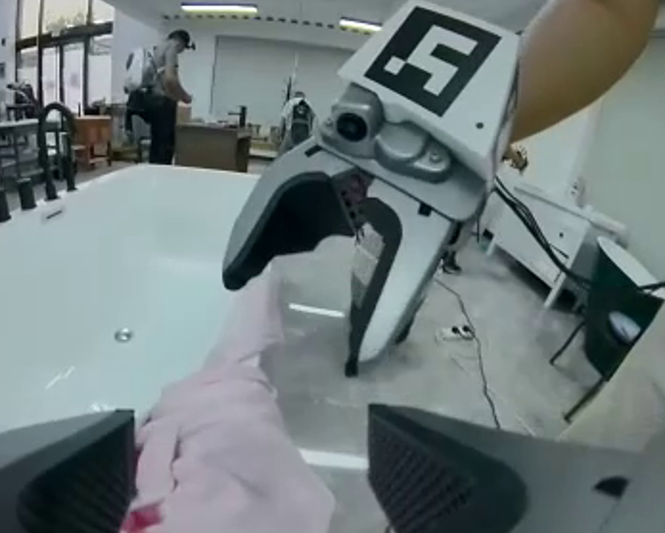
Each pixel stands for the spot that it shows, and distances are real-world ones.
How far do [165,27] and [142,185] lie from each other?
18.812ft

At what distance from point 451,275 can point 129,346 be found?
2.266 meters

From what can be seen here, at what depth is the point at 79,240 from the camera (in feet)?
2.459

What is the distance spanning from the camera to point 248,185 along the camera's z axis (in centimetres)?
132.4

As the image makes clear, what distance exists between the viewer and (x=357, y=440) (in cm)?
88.0

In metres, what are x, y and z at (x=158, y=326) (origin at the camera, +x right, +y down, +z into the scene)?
(-0.640, 0.231, 0.929)

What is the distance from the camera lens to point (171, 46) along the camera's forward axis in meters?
2.086

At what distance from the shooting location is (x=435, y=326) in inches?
63.36

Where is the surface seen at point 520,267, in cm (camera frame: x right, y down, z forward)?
(205.6, 0.4, 306.8)

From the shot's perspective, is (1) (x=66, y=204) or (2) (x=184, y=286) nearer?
(1) (x=66, y=204)

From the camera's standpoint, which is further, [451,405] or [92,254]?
[451,405]

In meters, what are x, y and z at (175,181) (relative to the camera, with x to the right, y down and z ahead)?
(-0.766, -0.441, 1.265)

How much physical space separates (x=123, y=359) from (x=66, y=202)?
1.848ft

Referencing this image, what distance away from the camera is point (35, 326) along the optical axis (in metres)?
0.536

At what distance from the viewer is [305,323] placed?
1.358 metres

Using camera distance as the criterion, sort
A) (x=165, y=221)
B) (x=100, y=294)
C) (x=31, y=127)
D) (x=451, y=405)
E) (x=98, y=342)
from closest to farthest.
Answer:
(x=98, y=342) < (x=100, y=294) < (x=451, y=405) < (x=165, y=221) < (x=31, y=127)

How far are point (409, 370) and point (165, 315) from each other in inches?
41.36

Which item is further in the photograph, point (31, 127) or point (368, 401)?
point (31, 127)

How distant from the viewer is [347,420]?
937 mm

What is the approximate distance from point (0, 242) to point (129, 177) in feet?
2.531

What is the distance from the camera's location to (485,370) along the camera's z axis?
4.475ft

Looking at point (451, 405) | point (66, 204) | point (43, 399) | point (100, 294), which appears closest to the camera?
point (43, 399)

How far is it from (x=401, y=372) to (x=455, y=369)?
301 mm
